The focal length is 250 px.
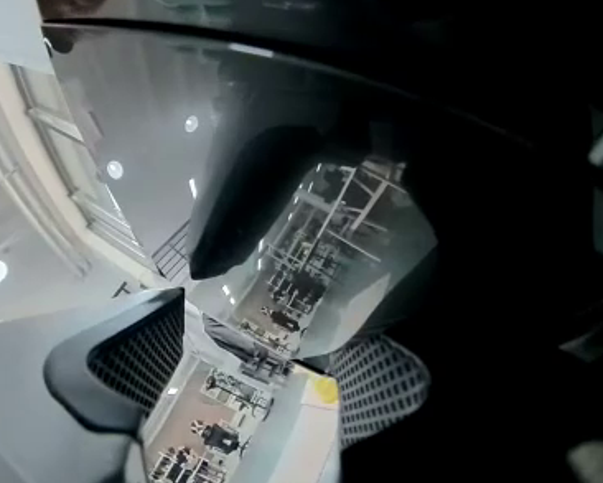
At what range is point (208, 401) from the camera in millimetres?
5832

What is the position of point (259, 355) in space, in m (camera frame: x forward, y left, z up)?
(3.142, 0.489, -1.455)

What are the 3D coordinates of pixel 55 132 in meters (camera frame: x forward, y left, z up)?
(1.911, 2.981, 1.138)

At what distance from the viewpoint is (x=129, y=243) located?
133.84 inches

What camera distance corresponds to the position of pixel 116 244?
3.608m

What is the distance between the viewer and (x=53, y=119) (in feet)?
5.484

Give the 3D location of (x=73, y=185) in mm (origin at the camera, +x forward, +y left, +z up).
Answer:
(2757, 3437, 648)

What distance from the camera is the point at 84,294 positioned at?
151.17 inches

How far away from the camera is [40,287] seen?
3356 mm

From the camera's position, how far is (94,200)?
9.293ft

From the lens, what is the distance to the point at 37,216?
265.3cm

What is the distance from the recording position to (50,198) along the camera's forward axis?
2563 millimetres
